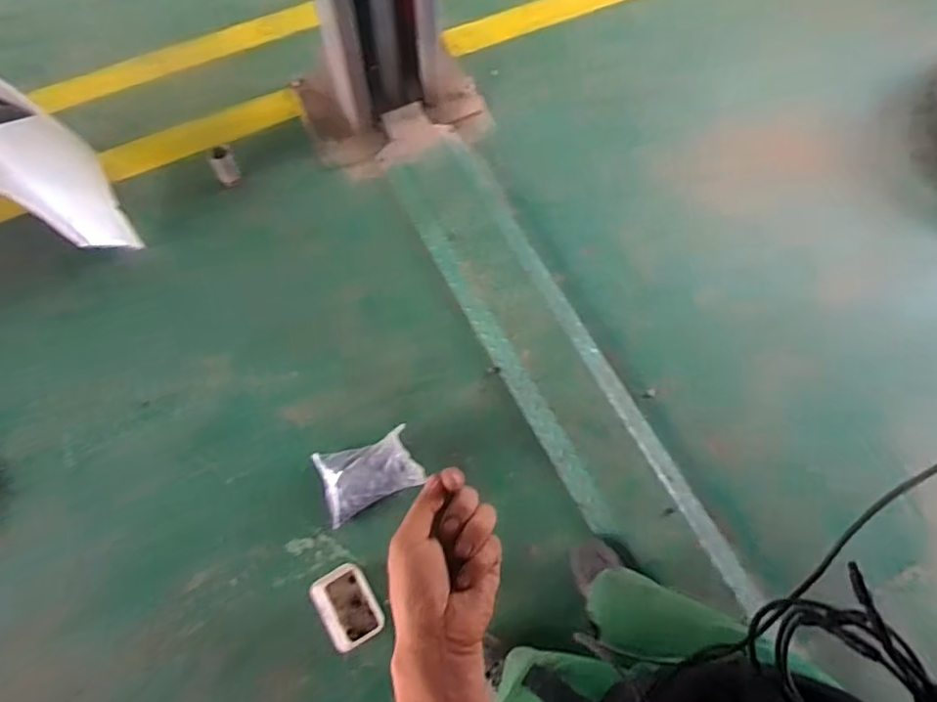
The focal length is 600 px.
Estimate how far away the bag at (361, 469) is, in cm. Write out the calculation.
Edges: (325, 502), (424, 469)
Actual span ≈ 24.8 cm
Span in the image = √((424 − 325)² + (502 − 469)²) = 104 px
Depth = focal length × actual span ÷ span in the image = 600 × 24.8 ÷ 104 = 143.1 cm
